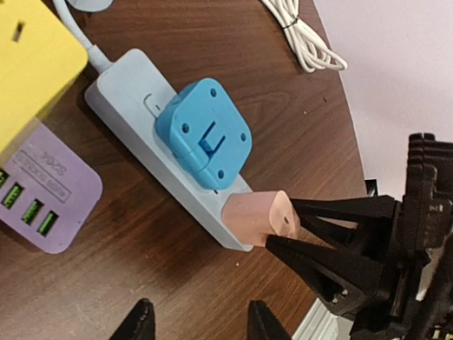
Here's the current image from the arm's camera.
If this photo were printed on thin paper and viewed through the back against a light, would the light blue plug located at (201, 126) appear to the left or right of the white power strip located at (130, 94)?
=> Left.
Tallying items from right to left across the image, does the white power strip get tallied before the light blue plug located at (201, 126)?
=> No.
